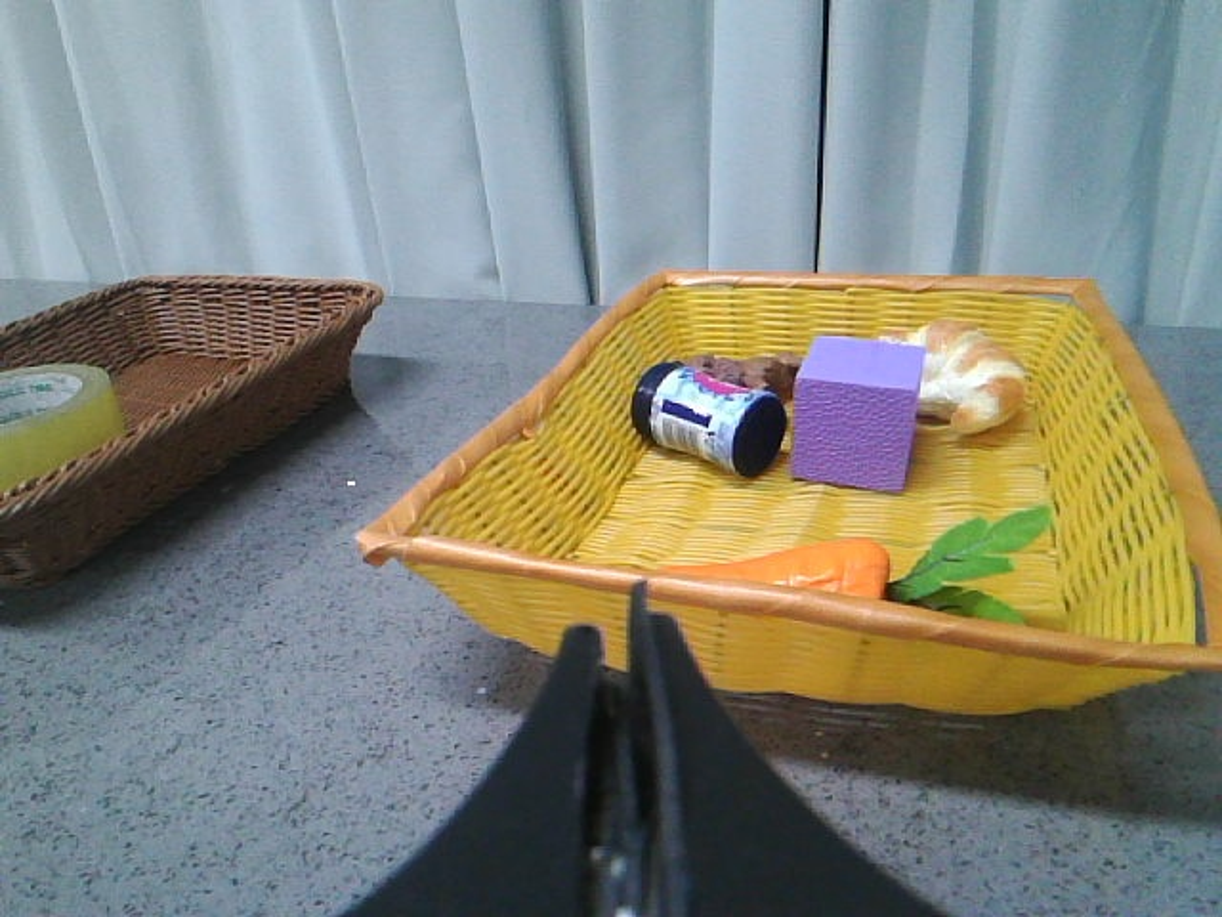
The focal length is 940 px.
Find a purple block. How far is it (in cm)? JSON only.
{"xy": [854, 386], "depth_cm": 47.0}
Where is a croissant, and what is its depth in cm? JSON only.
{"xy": [974, 383], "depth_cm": 52.0}
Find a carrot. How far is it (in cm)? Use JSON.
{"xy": [846, 564], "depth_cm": 35.7}
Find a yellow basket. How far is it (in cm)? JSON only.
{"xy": [537, 526], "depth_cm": 44.1}
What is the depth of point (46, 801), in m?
0.346
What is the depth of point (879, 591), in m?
0.346
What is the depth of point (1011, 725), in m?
0.350
